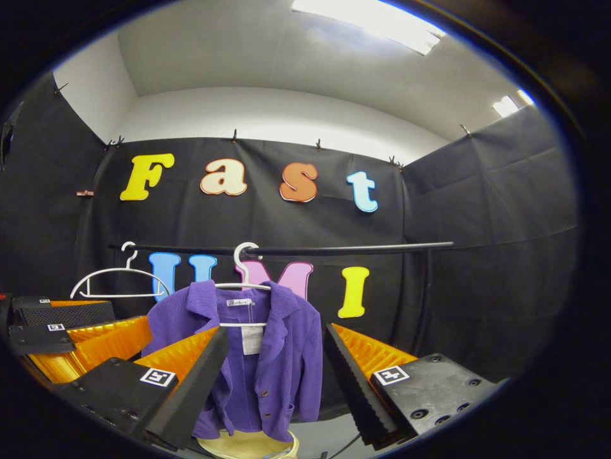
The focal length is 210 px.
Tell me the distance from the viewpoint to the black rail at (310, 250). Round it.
Close to 36 cm.

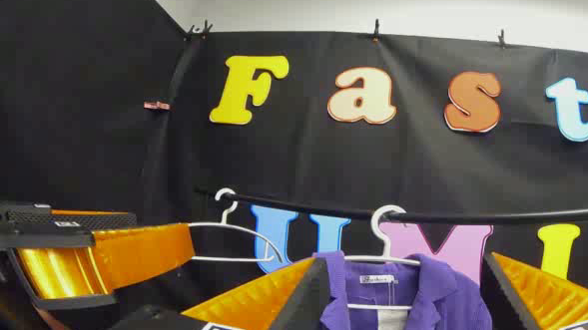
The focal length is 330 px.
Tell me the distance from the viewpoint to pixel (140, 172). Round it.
Close to 108 cm.

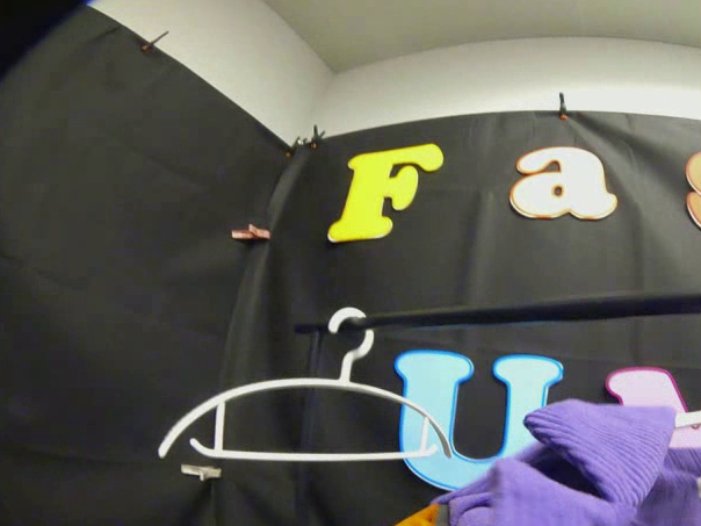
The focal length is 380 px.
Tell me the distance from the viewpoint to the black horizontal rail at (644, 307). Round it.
Close to 16 cm.

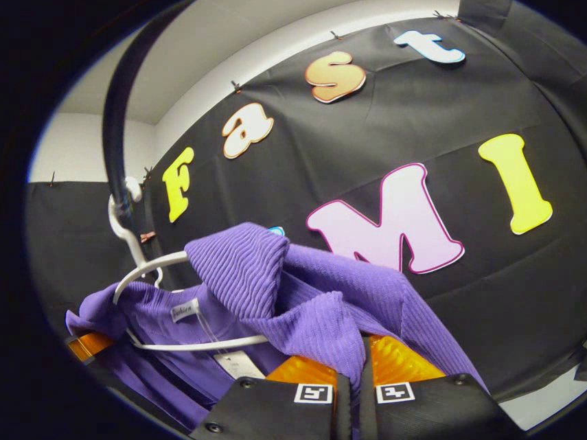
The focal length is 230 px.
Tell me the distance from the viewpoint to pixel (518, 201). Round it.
Close to 32 cm.

